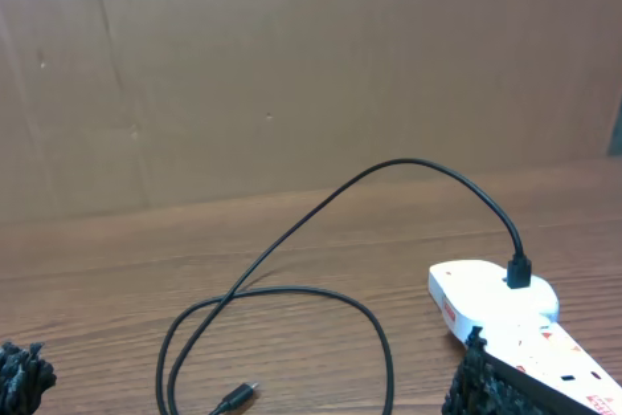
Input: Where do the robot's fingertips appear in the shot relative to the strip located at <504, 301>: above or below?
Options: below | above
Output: below
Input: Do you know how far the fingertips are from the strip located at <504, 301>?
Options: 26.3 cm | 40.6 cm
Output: 26.3 cm
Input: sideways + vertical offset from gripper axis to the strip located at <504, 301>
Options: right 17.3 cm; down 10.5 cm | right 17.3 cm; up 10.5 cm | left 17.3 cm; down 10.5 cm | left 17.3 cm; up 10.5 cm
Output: right 17.3 cm; down 10.5 cm
